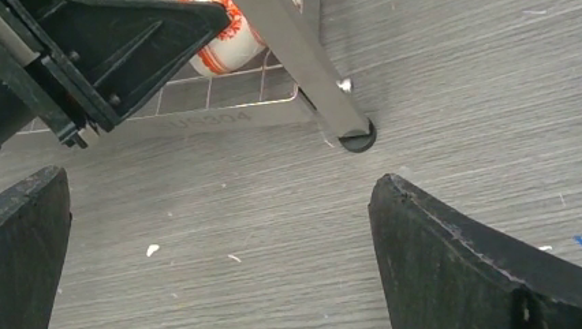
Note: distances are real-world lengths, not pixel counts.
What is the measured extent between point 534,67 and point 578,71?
0.02 m

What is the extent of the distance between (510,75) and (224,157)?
0.618 ft

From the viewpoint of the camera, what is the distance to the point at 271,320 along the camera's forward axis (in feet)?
1.19

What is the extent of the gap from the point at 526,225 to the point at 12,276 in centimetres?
28.2

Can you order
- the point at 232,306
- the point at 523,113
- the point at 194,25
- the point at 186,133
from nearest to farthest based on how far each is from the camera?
the point at 194,25 < the point at 523,113 < the point at 232,306 < the point at 186,133

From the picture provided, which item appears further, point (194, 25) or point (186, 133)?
point (186, 133)

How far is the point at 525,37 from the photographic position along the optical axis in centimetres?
35.9

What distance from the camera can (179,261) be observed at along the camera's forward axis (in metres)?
0.40

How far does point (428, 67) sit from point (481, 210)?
0.10 m

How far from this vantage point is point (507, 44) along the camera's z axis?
1.185ft

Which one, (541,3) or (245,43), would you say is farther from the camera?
(541,3)

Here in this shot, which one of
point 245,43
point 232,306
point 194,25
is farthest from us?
point 232,306

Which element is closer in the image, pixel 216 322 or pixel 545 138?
pixel 545 138

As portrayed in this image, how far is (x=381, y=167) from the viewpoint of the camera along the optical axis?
1.203 feet

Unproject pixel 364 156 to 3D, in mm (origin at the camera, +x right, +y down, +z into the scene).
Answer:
(44, -6, 373)

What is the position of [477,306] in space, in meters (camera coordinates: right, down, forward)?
(0.027, 0.021, 0.092)

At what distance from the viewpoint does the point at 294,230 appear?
375 millimetres

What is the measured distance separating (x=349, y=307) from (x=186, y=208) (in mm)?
132

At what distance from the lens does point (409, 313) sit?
12.5cm

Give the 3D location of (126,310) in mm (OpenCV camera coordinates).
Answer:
(-113, 99, 402)

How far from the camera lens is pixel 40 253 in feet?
0.40

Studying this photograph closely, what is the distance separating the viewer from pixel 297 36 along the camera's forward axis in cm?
26.5

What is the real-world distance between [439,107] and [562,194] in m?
0.08
